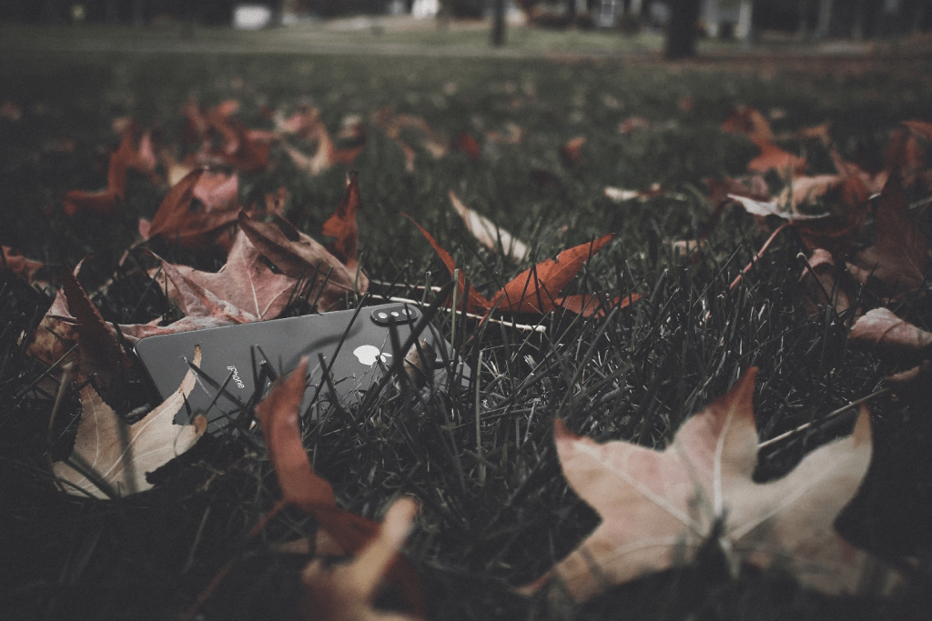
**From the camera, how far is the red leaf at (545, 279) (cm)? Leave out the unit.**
38.2

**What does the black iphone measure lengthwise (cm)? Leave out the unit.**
15.0

